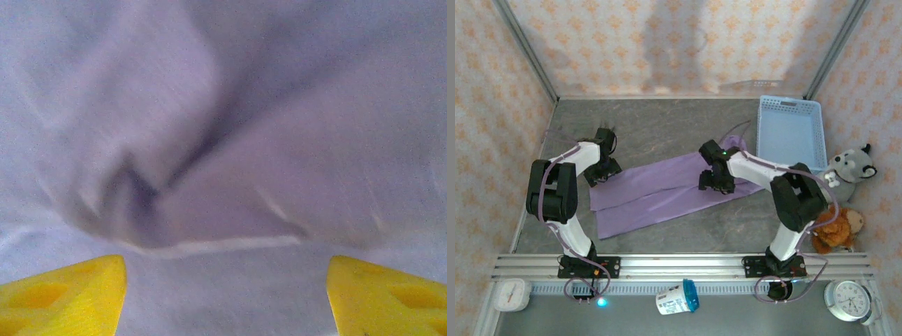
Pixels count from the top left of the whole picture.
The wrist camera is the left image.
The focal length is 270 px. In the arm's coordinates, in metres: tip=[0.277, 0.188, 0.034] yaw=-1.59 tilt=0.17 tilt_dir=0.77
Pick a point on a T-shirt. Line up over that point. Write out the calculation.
T-shirt: at (230, 160)
Spot straight below the gripper: (233, 237)
Error right in the image ≈ -0.001 m
Error up in the image ≈ 0.033 m
Image right, in the arm's axes = (cos(yaw), sin(yaw)) = (cos(-1.59), sin(-1.59)) = (-0.019, -1.000)
Image up, in the arm's axes = (-sin(yaw), cos(yaw)) = (1.000, -0.019)
Move = error right × image right + error up × image up = -0.001 × (-0.019, -1.000) + 0.033 × (1.000, -0.019) = (0.033, 0.000) m
Target = tip + move = (0.277, 0.188) + (0.033, 0.000) = (0.310, 0.188) m
Distance to move = √(0.033² + 0.000²) = 0.033 m
Lined up before moving (within 0.02 m)? 0.033 ≥ 0.02, so no
